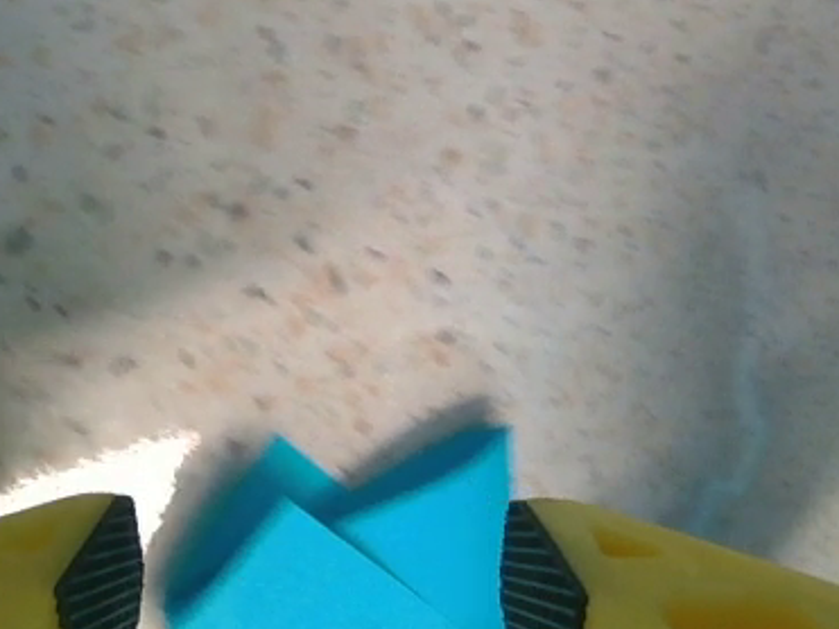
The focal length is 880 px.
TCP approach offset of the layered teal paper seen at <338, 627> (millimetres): 26
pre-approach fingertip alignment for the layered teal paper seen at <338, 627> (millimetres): right: 3; down: 47
